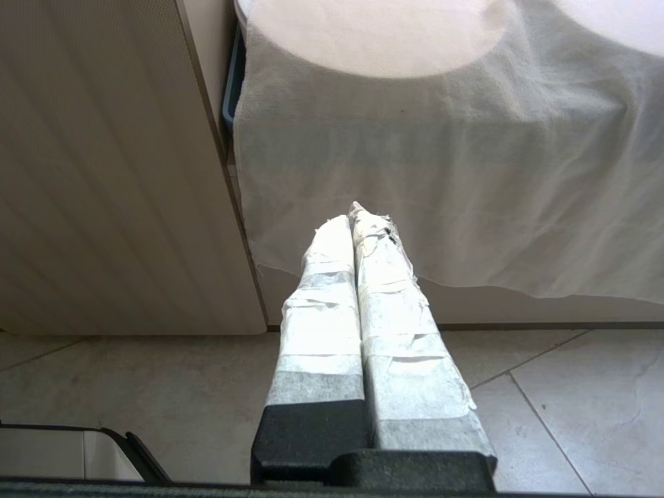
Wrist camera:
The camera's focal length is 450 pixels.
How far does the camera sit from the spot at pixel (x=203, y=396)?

About 67.0 centimetres

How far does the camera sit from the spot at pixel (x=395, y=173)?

About 38.8 centimetres

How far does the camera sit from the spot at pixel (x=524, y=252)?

About 48.7 centimetres

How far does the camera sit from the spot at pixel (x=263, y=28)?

About 34.7 centimetres

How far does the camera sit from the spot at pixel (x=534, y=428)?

About 64.8 centimetres

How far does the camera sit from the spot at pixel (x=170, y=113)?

About 31.4 centimetres

